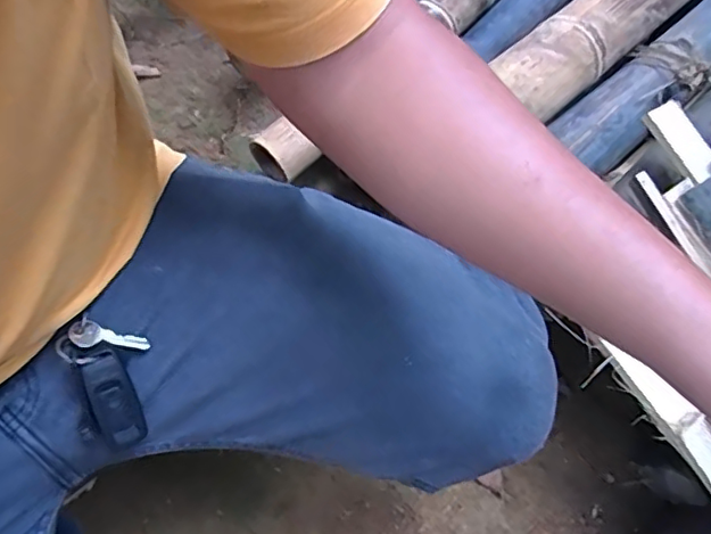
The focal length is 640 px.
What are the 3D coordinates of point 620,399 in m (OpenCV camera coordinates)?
(0.300, 0.149, 0.721)

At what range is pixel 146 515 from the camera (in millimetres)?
717

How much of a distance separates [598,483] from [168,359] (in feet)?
1.87

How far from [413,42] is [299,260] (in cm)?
17.8

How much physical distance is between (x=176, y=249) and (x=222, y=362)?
86 mm

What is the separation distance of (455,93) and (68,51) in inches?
7.04

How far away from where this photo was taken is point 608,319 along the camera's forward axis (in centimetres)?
27.5

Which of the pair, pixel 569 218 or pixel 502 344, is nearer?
pixel 569 218

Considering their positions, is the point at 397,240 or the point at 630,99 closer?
the point at 397,240

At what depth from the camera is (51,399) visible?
416mm

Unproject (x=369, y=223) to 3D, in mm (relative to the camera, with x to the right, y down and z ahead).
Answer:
(11, -35, 510)

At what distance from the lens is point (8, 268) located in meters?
0.32

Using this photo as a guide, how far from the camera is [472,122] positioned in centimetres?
30.7

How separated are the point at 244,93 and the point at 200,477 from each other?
1.892ft

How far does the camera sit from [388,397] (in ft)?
1.48

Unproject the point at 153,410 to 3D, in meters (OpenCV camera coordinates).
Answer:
(-0.141, 0.100, 0.444)

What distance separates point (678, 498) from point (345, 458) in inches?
17.80

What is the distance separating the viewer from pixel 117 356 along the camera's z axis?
41.9 cm

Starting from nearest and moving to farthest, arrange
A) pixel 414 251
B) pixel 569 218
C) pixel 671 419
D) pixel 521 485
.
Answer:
pixel 569 218
pixel 414 251
pixel 671 419
pixel 521 485

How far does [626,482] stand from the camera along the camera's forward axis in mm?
770

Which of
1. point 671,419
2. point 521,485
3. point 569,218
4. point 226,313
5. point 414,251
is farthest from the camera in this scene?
point 521,485

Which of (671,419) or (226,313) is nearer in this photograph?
(226,313)

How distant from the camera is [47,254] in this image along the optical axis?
0.34 meters
